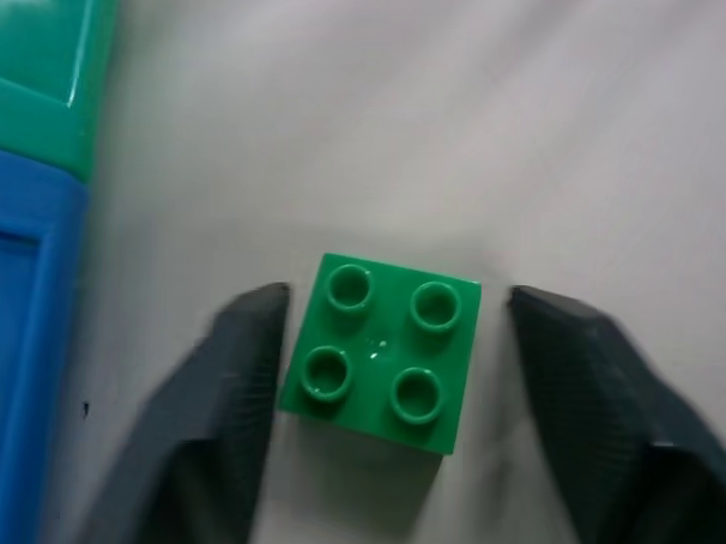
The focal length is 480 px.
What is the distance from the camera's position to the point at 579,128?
0.118m

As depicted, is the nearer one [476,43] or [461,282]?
[461,282]

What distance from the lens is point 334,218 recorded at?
117mm

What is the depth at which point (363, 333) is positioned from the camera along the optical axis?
91mm

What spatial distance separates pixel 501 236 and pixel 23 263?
9.8 cm

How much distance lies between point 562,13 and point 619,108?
0.110 ft

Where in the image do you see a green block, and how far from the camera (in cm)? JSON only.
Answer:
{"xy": [383, 352], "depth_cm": 8.9}

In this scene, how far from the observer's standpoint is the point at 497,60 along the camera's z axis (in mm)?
127

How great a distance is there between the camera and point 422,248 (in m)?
0.112

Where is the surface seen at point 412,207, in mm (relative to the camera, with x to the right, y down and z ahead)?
(12, -16, 116)

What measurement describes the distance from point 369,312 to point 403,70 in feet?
0.249

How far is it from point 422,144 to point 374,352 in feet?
0.196

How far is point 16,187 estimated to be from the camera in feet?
0.291

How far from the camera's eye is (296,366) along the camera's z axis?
9.0 cm

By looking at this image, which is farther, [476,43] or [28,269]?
[476,43]

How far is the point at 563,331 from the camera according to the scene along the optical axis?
0.262 feet

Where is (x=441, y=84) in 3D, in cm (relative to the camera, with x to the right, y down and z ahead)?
(2.1, -5.1, 12.7)
